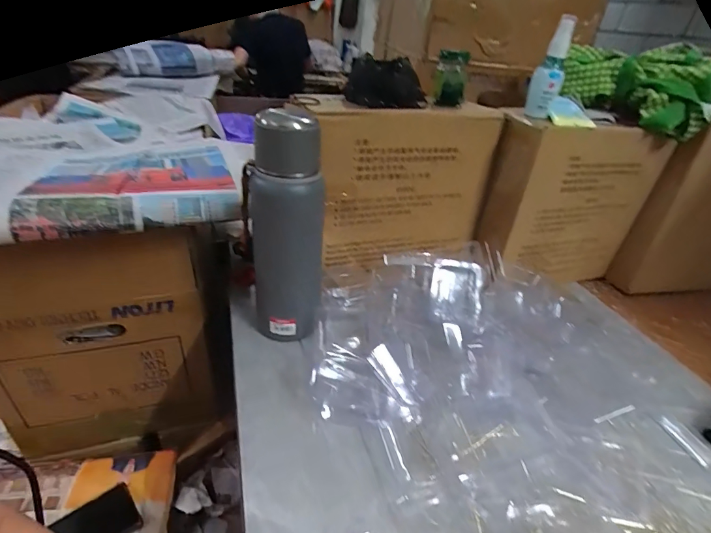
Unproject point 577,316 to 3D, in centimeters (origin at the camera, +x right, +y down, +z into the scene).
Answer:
(34.6, 7.8, 59.9)

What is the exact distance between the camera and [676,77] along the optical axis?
1.740ft

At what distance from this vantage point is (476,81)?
70.9cm

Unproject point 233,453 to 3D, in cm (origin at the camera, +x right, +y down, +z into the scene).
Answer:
(-21.9, 33.8, 70.7)

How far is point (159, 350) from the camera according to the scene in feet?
2.13

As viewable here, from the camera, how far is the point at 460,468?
376mm

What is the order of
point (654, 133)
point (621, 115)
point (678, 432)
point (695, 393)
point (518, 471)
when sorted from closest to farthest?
point (518, 471), point (678, 432), point (695, 393), point (654, 133), point (621, 115)

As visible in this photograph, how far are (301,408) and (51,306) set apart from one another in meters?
0.40

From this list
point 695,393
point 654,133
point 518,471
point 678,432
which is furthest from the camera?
point 654,133

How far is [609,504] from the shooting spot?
1.180 feet

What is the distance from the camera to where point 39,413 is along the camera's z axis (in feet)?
2.13

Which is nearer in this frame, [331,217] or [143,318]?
[331,217]

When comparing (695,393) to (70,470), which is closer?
(695,393)

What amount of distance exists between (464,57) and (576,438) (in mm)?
489

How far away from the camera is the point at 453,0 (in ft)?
2.10

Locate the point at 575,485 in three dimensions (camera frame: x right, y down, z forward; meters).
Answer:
(0.214, 0.212, 0.370)

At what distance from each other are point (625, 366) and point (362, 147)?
0.46 metres

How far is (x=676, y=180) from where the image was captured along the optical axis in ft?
2.01

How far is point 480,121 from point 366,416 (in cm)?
41.6

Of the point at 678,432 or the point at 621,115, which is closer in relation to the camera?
the point at 678,432

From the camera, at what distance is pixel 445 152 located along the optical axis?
1.793 ft

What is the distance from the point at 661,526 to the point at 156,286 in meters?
0.65

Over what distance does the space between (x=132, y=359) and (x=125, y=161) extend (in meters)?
0.31
